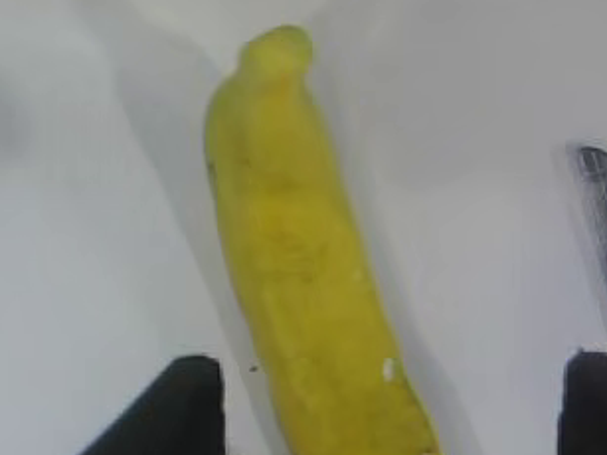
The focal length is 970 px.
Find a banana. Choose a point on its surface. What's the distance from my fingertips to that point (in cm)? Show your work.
Where the fingertips would meet: at (394, 423), depth ~ 12.0 cm
Banana: at (356, 426), depth ~ 26.8 cm
Ahead = object depth - fingertip depth = 26.8 - 12.0 = 14.8 cm
Right of the fingertips ~ -0.8 cm
Down from the fingertips ~ 3.9 cm
Distance = sqrt(ahead**2 + right**2 + down**2) = sqrt(14.8**2 + (-0.8)**2 + 3.9**2) = 15.3 cm
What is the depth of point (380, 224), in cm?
31.5
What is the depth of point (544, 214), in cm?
32.9
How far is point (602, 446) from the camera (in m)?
0.100
